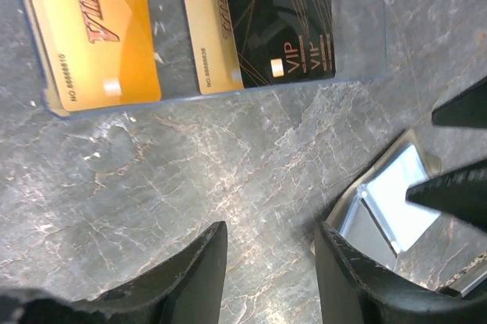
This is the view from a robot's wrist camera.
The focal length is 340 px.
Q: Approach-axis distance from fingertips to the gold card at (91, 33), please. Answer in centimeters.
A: 10.5 cm
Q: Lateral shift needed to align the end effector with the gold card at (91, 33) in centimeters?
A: left: 10.0 cm
